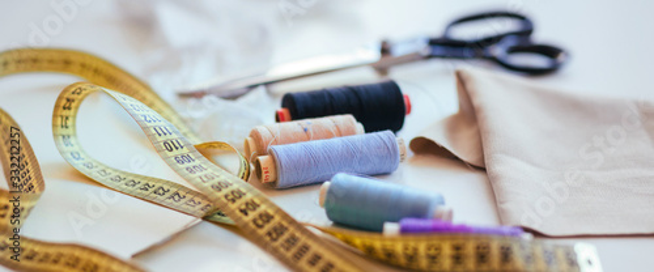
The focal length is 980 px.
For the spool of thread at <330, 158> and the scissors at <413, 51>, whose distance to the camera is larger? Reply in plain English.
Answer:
Seen from the camera, of the spool of thread at <330, 158> and the scissors at <413, 51> the further one is the scissors.
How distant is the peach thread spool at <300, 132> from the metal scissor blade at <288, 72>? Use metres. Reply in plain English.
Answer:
Measured point to point, the metal scissor blade at <288, 72> and the peach thread spool at <300, 132> are 0.083 metres apart.
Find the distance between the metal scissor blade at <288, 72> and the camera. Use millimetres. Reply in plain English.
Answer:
Along the camera's viewing axis, the metal scissor blade at <288, 72> is 528 millimetres out.
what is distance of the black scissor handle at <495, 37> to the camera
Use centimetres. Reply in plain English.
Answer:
The estimated depth of the black scissor handle at <495, 37> from the camera is 55.2 centimetres.
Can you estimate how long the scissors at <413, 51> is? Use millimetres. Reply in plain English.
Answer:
Judging from the image, the scissors at <413, 51> is about 216 millimetres long.
